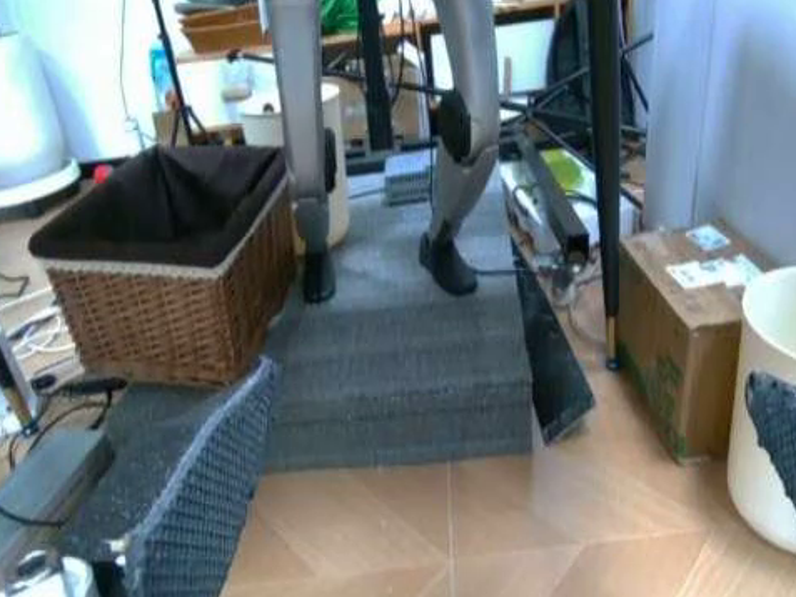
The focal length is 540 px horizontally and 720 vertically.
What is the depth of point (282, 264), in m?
1.231
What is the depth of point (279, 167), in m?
1.171
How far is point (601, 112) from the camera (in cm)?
85.5
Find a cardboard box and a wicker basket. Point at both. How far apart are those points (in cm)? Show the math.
Cardboard box: at (683, 329), depth ≈ 85.0 cm
Wicker basket: at (176, 252), depth ≈ 91.3 cm
Offset across the image ≈ 83.6 cm
Depth offset = 91.3 - 85.0 = 6.3 cm
Straight-line distance = sqrt(offset across the image^2 + depth offset^2) = sqrt(83.6^2 + 6.3^2) = 83.8 cm
